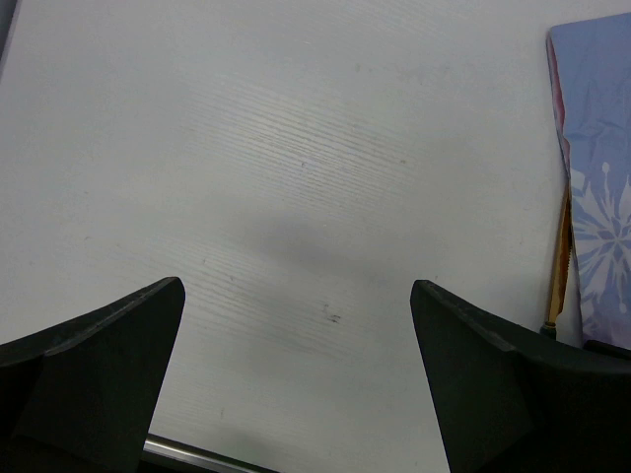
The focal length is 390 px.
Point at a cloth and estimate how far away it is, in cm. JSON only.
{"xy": [588, 51], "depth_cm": 28.0}
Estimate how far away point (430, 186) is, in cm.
28.9
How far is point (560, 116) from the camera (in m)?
0.28
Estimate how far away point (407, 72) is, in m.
0.28
